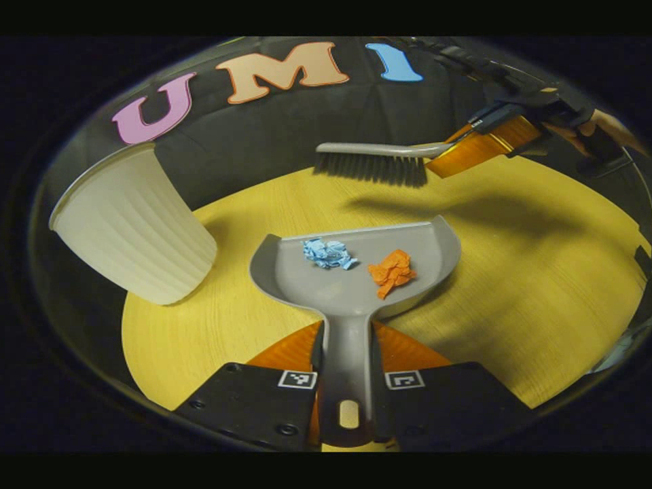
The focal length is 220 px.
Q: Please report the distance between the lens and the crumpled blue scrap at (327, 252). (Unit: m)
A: Its depth is about 0.206 m.
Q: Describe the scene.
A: A gripper holds a grey dustpan with a blue and an orange crumpled scrap in it, over a round yellow table. Another gripper holds a brush above the table, and a cream bin stands on the left. The colourful letters U, M and I are on the dark backdrop.
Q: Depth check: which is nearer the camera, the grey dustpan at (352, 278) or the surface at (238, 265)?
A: It looks like the grey dustpan at (352, 278) is nearer.
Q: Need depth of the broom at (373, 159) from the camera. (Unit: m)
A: Somewhere near 0.205 m.
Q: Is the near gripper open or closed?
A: The near gripper is closed around a handle.
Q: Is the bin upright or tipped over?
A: Upright
